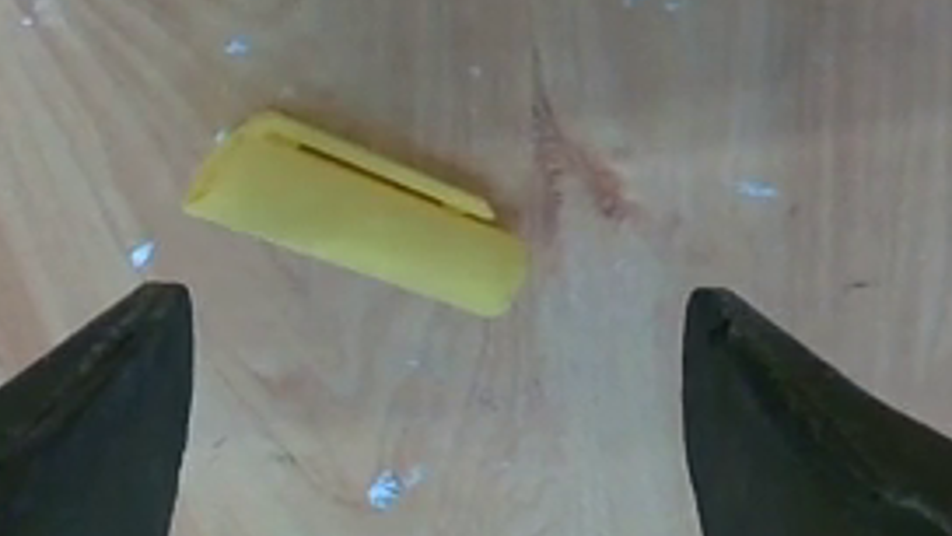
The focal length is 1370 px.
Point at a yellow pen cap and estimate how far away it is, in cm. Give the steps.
Position in the image: (288, 183)
Edges: (213, 156), (526, 267)
Apparent size = sqrt((526 - 213)**2 + (267 - 156)**2) = 332 px
True size ~ 4.2 cm
Distance from the camera = focal length * true size / apparent size = 1370 * 4.2 / 332 = 17.3 cm
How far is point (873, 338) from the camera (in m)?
0.193
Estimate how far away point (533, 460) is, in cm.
20.5
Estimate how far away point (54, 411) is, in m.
0.104
